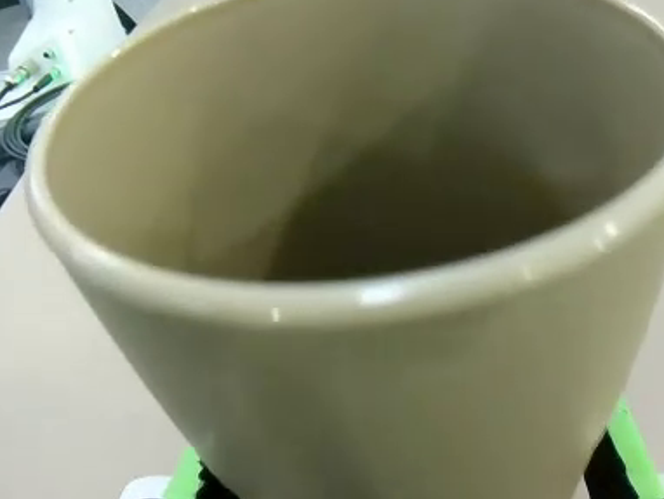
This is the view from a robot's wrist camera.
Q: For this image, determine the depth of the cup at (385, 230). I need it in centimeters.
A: Roughly 14.4 cm.
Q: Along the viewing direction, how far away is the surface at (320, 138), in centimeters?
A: 13.0 cm from the camera.
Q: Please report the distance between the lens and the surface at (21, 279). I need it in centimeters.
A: The depth is 31.5 cm.
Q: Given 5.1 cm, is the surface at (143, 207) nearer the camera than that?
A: No
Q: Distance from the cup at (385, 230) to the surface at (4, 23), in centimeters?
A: About 475.7 cm apart.
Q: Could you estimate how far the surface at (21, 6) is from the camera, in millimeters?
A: Around 4165 mm.
